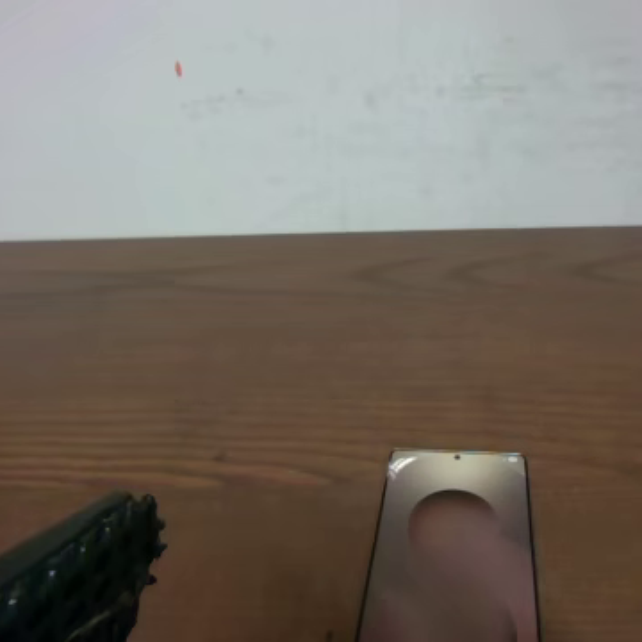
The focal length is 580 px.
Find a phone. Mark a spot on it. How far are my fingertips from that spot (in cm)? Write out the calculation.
Where the fingertips would meet: at (402, 526), depth ≈ 9.5 cm
Phone: at (452, 585), depth ≈ 26.3 cm
Ahead = object depth − fingertip depth = 26.3 − 9.5 = 16.8 cm
Right of the fingertips ≈ 2.1 cm
Down from the fingertips ≈ 8.6 cm
Straight-line distance = √(ahead² + right² + down²) = √(16.8² + 2.1² + 8.6²) = 19.0 cm
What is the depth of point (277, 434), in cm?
34.9
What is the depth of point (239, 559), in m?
0.28
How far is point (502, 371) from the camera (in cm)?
39.5
